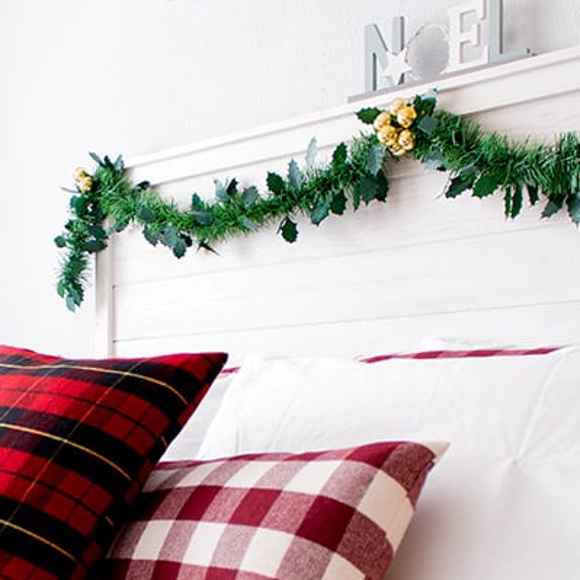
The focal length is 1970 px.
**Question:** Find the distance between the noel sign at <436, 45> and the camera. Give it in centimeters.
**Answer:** 305 cm

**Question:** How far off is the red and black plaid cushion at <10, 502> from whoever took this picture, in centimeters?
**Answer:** 251 cm

